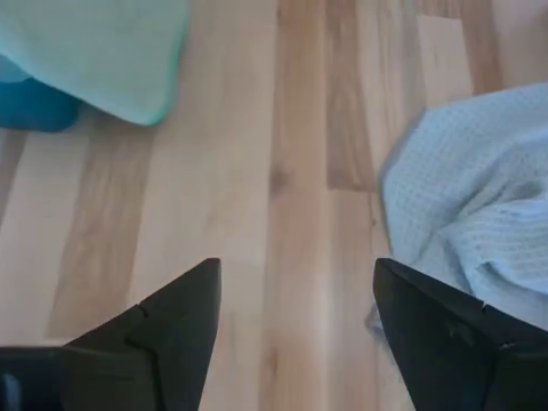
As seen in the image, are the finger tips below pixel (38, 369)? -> No.
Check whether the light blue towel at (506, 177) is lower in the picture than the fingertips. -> No.
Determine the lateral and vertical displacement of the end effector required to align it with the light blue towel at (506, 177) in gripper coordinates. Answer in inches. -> The gripper should go 7.0 in to the right and 0.9 in down.
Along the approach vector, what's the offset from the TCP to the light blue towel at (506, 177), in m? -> Roughly 0.181 m.
